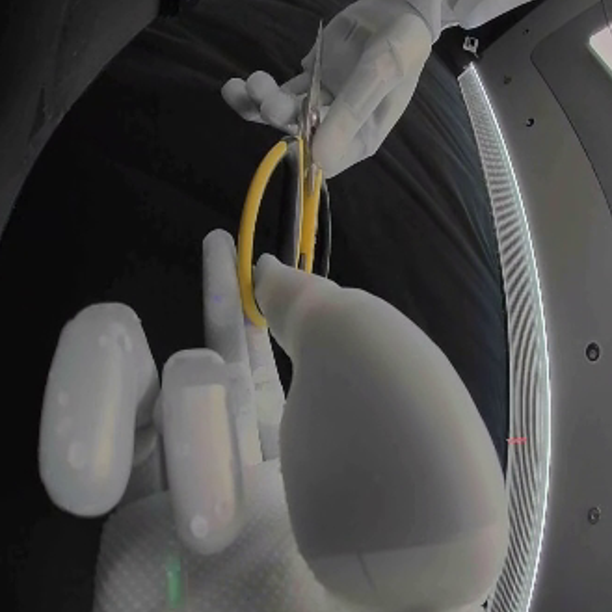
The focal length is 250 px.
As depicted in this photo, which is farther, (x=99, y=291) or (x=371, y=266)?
(x=371, y=266)

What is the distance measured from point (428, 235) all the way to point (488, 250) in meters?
0.648

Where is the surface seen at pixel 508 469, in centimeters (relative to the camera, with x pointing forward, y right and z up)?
(87.9, 100.9, -61.9)

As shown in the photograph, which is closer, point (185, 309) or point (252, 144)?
point (185, 309)

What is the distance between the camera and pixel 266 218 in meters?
0.548

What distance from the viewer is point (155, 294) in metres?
0.394

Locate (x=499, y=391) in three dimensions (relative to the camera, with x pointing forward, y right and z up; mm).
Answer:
(977, 951, -313)

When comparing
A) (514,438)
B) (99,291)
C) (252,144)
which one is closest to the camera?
(99,291)

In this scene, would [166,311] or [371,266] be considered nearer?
[166,311]

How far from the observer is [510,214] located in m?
1.303

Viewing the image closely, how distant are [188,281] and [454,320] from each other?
908 millimetres

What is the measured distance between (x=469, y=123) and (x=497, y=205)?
80.1cm

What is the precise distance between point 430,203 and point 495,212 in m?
0.895

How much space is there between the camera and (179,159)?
46.7 centimetres

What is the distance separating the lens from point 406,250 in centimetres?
79.4

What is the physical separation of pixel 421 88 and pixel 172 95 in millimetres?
1518

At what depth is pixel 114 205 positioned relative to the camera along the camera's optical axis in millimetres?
379

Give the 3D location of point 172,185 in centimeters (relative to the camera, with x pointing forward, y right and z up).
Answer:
(44.8, -26.9, 20.2)

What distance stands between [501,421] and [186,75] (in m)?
1.624

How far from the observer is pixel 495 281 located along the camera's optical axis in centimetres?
117.1

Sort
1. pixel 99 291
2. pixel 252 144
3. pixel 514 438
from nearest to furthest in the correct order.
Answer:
1. pixel 99 291
2. pixel 252 144
3. pixel 514 438

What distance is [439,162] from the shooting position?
3.665ft

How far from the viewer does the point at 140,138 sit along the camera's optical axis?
428 mm
